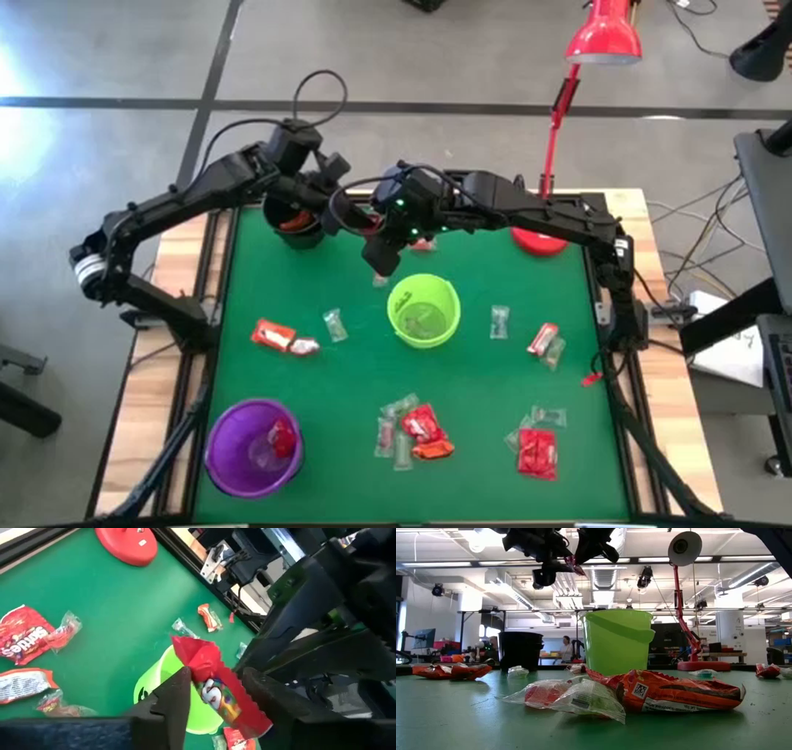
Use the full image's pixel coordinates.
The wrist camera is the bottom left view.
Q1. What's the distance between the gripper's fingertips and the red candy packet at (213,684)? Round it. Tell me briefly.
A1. Right now, the red candy packet at (213,684) is 1 centimetre from the gripper tips.

